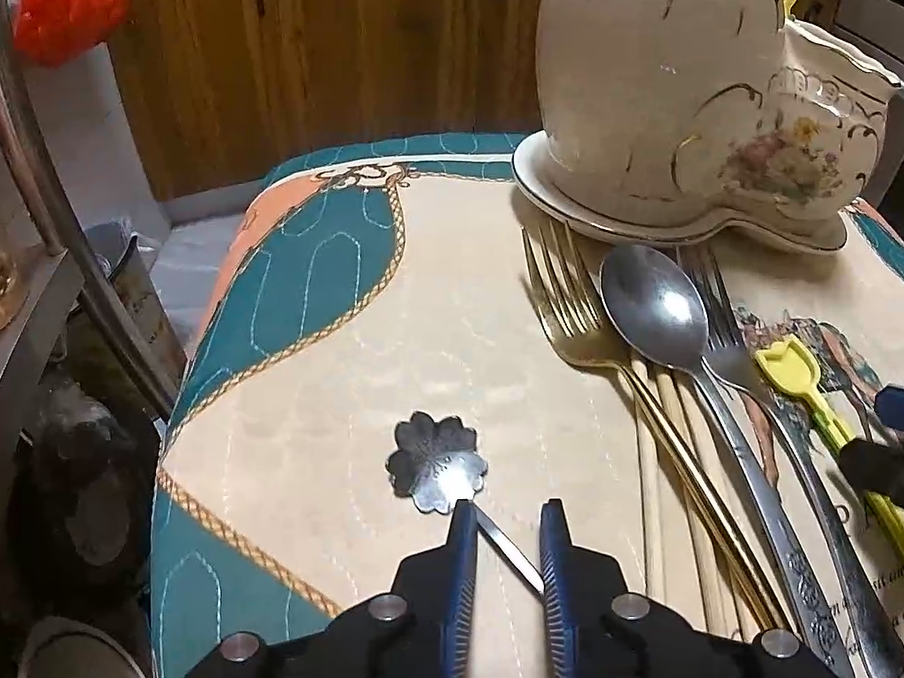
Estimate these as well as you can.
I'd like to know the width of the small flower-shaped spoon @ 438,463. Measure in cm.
2.9
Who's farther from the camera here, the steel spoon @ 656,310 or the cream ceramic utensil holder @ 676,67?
steel spoon
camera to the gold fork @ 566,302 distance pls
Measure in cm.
17.7
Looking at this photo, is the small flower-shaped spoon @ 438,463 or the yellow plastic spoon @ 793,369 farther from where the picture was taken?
yellow plastic spoon
